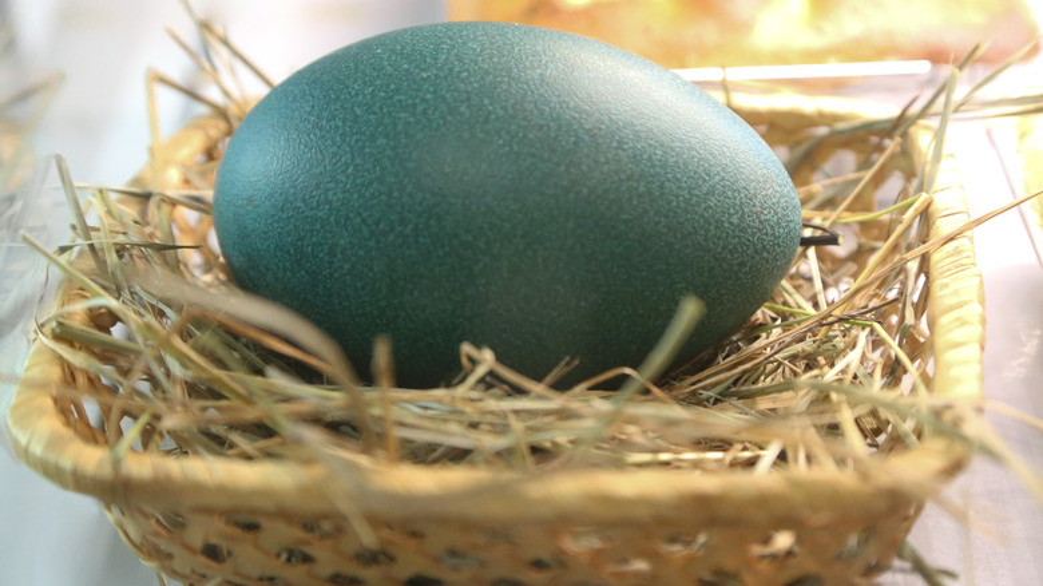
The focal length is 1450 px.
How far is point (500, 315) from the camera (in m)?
0.319
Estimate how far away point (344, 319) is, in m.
0.330
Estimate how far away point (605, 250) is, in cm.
31.7
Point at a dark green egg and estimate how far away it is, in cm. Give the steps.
Location: (503, 200)
Endpoints: (218, 183), (800, 220)
Span in the image = sqrt((800 - 218)^2 + (220 - 183)^2) = 583 px
Real span ≈ 13.0 cm
Distance from the camera = focal length * real span / span in the image = 1450 * 13.0 / 583 = 32.3 cm
